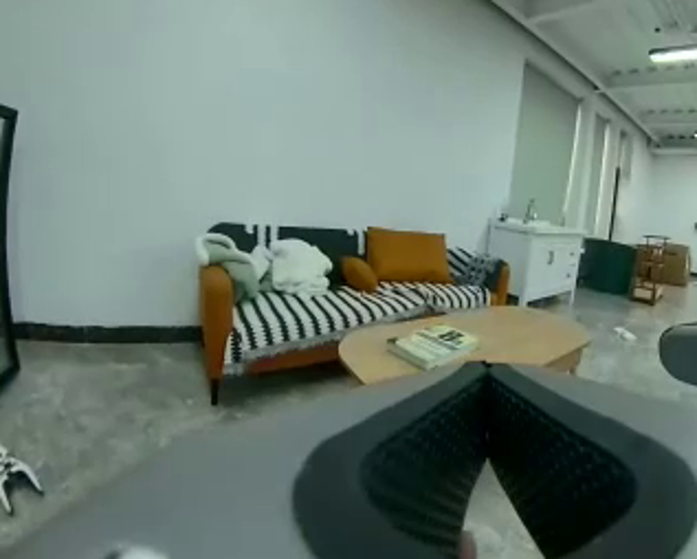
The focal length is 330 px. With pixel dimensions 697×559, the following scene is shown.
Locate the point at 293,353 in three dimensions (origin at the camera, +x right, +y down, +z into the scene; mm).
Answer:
(-223, 292, 1435)

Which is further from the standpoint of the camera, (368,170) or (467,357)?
(368,170)

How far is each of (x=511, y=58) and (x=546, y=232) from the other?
1.640m

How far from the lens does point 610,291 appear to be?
3128 mm

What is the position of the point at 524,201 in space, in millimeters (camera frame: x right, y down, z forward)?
(1733, -756, 2969)

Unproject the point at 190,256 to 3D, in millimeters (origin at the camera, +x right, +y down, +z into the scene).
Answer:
(-812, -93, 1800)

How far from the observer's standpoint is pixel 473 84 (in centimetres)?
220.2

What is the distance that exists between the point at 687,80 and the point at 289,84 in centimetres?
401.8

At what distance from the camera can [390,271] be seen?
1.951m

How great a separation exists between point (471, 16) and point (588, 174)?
264.9cm

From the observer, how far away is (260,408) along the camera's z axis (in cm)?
144.8

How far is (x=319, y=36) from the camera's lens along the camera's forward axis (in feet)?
5.528

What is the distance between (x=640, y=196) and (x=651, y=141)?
3.308 ft

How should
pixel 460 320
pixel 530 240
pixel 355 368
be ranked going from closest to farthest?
1. pixel 355 368
2. pixel 460 320
3. pixel 530 240

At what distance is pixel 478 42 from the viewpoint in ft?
6.892

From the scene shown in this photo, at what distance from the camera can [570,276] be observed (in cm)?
271.3

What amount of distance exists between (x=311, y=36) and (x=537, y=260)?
2.280 metres

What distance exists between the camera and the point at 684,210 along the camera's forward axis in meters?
3.392

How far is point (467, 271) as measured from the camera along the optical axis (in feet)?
7.026

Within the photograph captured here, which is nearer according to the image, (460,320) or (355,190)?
(460,320)

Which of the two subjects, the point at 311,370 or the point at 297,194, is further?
the point at 297,194

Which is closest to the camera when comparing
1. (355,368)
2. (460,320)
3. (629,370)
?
(355,368)

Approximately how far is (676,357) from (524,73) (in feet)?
11.630
